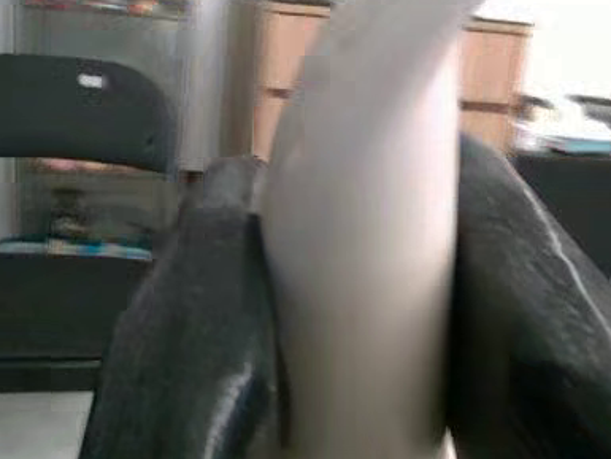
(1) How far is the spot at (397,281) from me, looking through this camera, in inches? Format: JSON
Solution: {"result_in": 2.5}
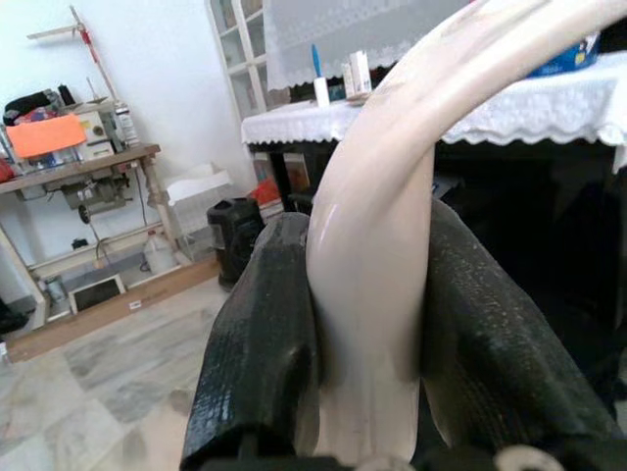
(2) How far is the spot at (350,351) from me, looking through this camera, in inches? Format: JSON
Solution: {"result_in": 2.7}
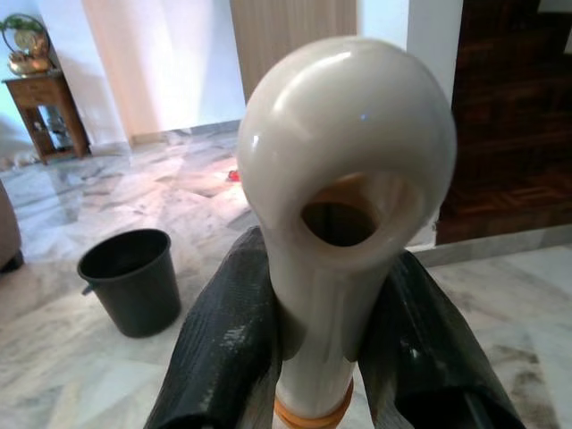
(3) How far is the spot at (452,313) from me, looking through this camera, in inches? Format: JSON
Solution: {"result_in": 2.5}
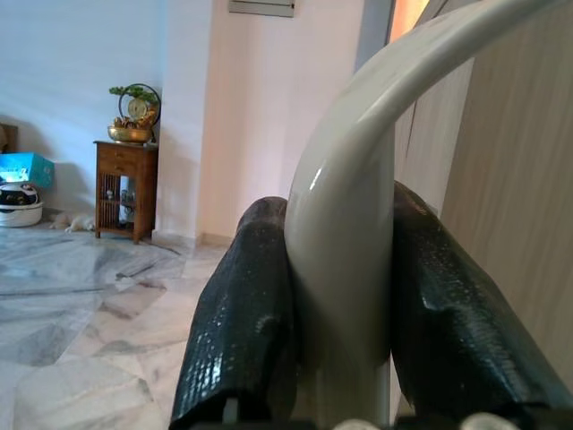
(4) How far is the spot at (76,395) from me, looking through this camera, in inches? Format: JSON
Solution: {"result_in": 43.7}
